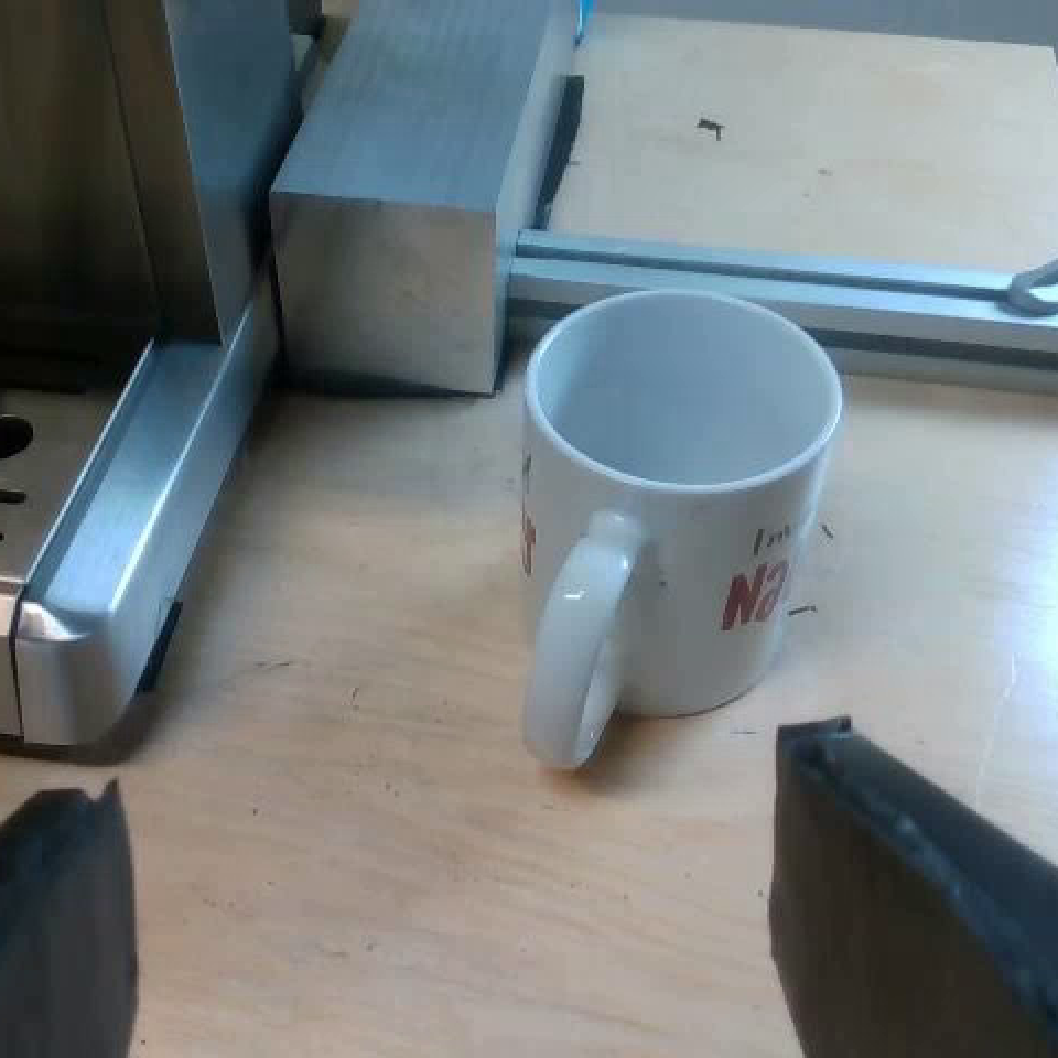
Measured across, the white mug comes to 8 cm.
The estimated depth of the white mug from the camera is 33 cm.
